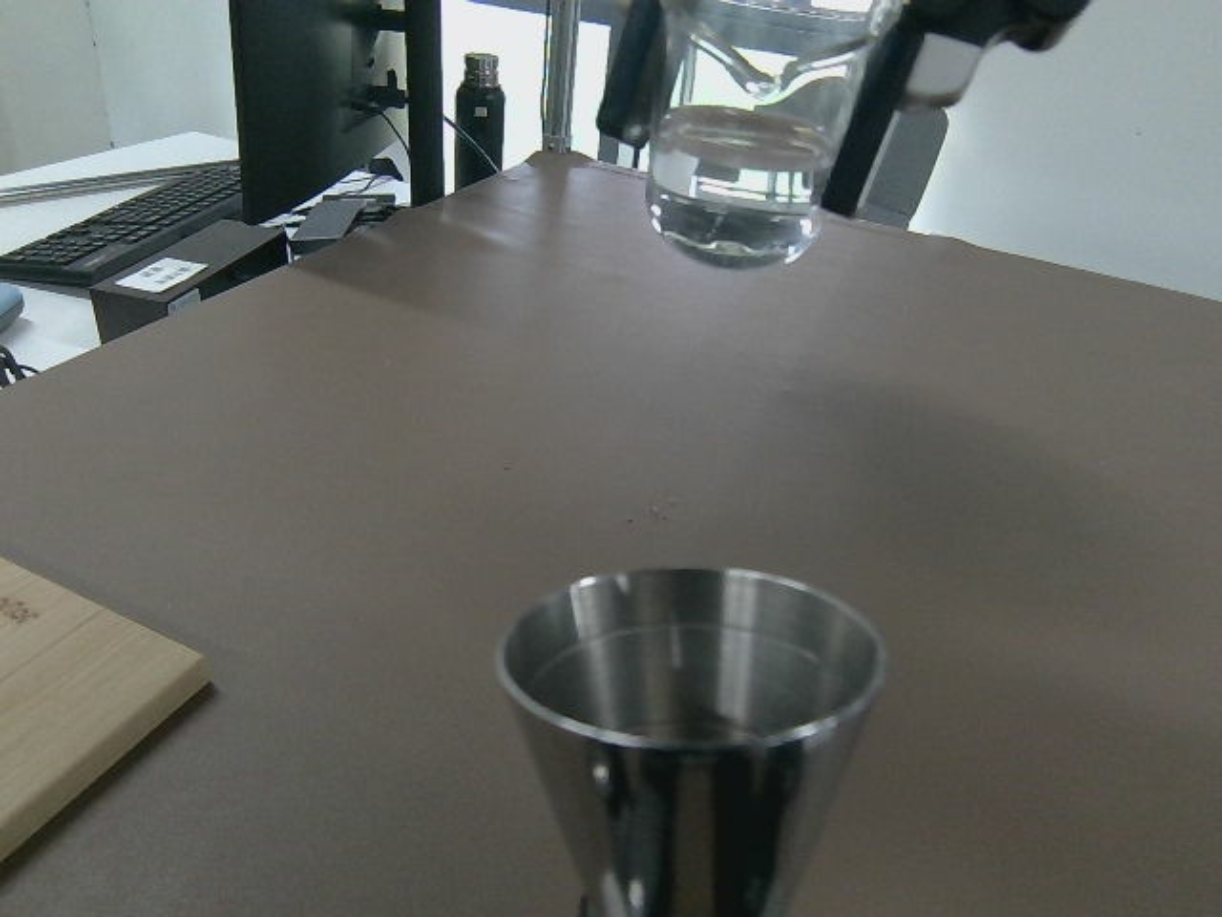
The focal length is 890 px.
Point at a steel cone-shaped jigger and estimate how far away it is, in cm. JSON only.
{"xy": [694, 702], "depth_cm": 13.5}
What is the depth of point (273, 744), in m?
0.395
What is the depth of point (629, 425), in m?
0.667
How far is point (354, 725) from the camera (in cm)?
40.9
